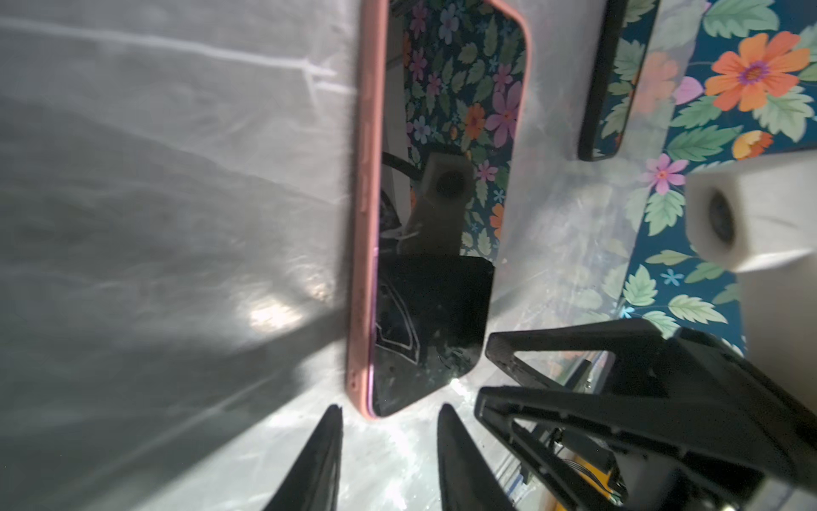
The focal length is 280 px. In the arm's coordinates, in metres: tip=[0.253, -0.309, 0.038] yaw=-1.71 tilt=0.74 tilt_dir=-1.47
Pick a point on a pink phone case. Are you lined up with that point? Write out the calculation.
Pink phone case: pixel (361, 331)
Spot straight below the gripper: (389, 423)
Error right in the picture ≈ 0.004 m
Error up in the picture ≈ 0.023 m
Picture right, in the arm's axes = (cos(yaw), sin(yaw)) = (cos(-1.71), sin(-1.71)) = (-0.139, -0.990)
Picture up, in the arm's axes = (-sin(yaw), cos(yaw)) = (0.990, -0.139)
Move = error right × picture right + error up × picture up = 0.004 × (-0.139, -0.990) + 0.023 × (0.990, -0.139) = (0.022, -0.007) m
Target = tip + move = (0.253, -0.309) + (0.022, -0.007) = (0.275, -0.316) m
Distance to move = √(0.022² + (-0.007)²) = 0.023 m
Lined up (within 0.02 m)? 0.023 ≥ 0.02, so no
